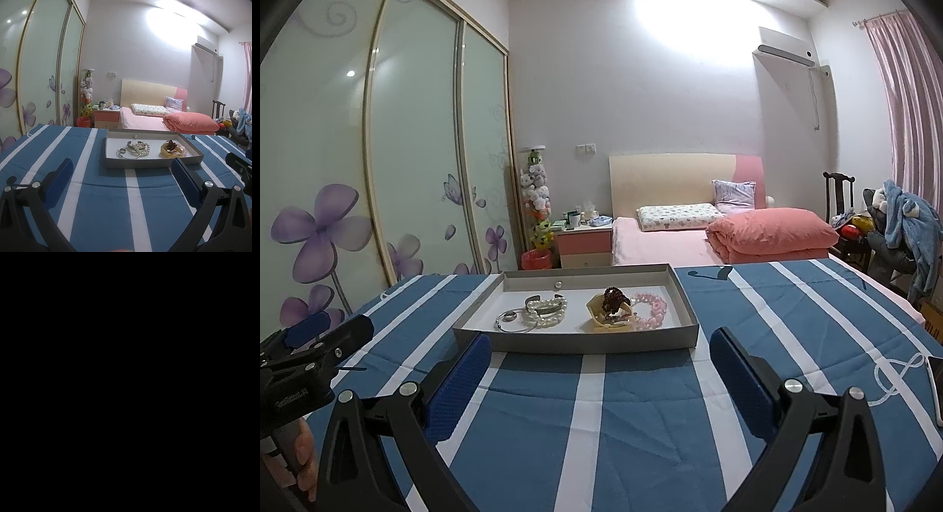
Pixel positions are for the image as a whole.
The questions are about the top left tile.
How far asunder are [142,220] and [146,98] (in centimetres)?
226.9

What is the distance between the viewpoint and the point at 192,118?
1309 millimetres

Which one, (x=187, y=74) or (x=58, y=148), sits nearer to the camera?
(x=58, y=148)

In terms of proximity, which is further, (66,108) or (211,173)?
(66,108)

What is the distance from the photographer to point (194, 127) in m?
1.25

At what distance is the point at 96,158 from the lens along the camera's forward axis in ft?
1.10

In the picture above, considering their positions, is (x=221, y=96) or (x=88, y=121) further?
(x=221, y=96)

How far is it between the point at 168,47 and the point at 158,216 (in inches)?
108.40

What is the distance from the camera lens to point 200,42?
1857 millimetres

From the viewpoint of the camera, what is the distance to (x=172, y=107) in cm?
225.1

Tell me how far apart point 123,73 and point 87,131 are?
1.95 m

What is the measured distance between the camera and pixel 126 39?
1908mm

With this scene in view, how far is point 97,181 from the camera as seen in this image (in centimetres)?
24.9

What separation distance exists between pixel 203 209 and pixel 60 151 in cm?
38.5

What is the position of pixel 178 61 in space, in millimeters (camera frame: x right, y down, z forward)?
(1163, -1410, 2144)

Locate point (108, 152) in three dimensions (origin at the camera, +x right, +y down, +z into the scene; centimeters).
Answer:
(-5.4, 8.4, 36.8)

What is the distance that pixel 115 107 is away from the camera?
2.12 m
